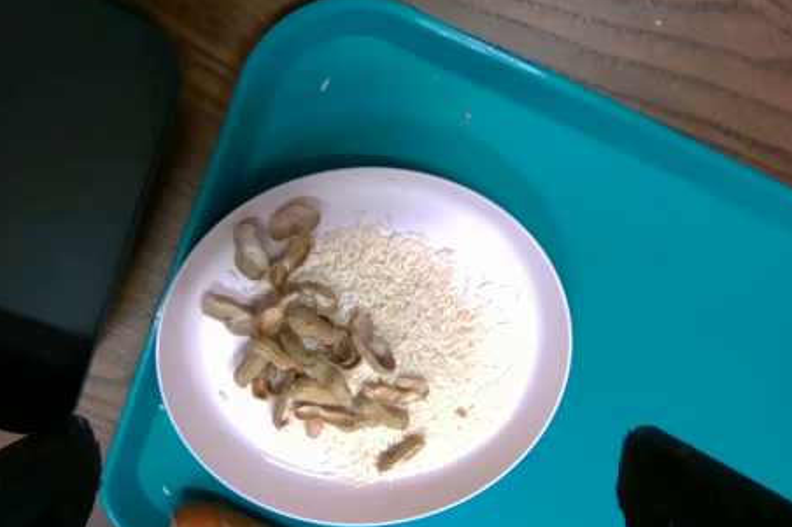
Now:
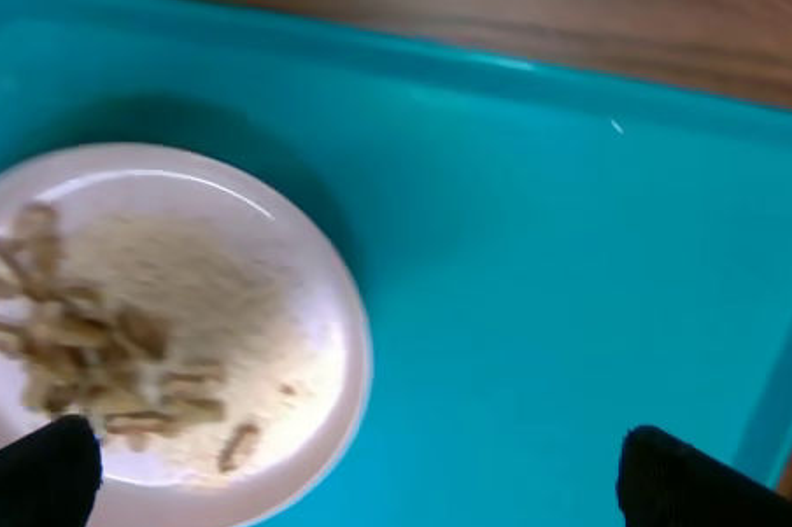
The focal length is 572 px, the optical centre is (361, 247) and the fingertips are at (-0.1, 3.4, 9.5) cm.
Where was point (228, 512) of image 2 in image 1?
[368, 507]
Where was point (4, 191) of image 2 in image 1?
[288, 187]
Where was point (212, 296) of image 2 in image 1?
[433, 319]
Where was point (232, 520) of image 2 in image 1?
[370, 516]
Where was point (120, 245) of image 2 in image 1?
[370, 256]
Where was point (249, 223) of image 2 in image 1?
[484, 260]
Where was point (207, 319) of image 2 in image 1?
[424, 338]
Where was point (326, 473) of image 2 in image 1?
[476, 493]
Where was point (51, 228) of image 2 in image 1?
[314, 226]
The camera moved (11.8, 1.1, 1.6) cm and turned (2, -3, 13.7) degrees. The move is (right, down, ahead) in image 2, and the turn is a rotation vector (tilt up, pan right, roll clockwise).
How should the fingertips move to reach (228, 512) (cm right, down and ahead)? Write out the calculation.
Same point in image 1: (368, 507)
Lens distortion: small
Corrected for the turn = (368, 507) rotated by (-2, 3, -13.7) degrees = (463, 520)
Disparity in x = 463 - 228 = 235 px
Pixels from centre = 463 - 361 = 102 px
Depth = (focal length * move right - pixels from centre * move ahead) / disparity = (572 * 11.8 - 102 * 1.6) / 235 = (6749.6 - 163.2) / 235 = 6586.4 / 235 = 28.0 cm
Right of the camera: about -6.6 cm
Down from the camera: about 13.1 cm
Offset = (right, down, depth) - fingertips = (-6.6, 13.1, 28.0) - (-0.1, 3.4, 9.5) = (-6.5, 9.7, 18.5) cm
Is that point where the fingertips would close? no
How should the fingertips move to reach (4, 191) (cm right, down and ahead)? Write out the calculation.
Same point in image 1: (288, 187)
Lens distortion: small
Corrected for the turn = (288, 187) rotated by (-2, 3, -13.7) degrees = (308, 222)
Disparity in x = 308 - 4 = 304 px
Pixels from centre = 308 - 361 = -53 px
Depth = (focal length * move right - pixels from centre * move ahead) / disparity = (572 * 11.8 - (-53) * 1.6) / 304 = (6749.6 - (-84.8)) / 304 = 6834.4 / 304 = 22.5 cm
Right of the camera: about -14.2 cm
Down from the camera: about -2.2 cm
Offset = (right, down, depth) - fingertips = (-14.2, -2.2, 22.5) - (-0.1, 3.4, 9.5) = (-14.1, -5.6, 13.0) cm
Is that point where the fingertips would close? no
